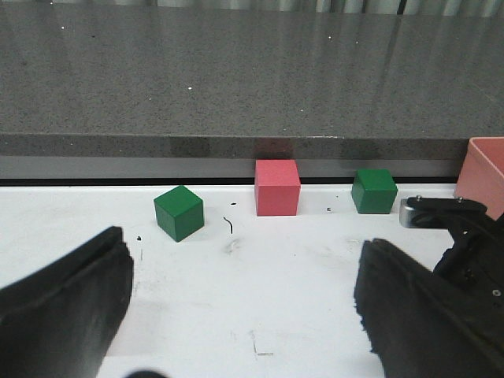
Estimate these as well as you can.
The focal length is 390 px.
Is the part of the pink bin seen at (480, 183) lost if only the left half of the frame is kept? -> yes
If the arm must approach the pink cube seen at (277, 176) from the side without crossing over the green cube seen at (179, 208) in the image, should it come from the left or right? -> right
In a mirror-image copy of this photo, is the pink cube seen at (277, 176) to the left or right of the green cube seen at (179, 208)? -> left
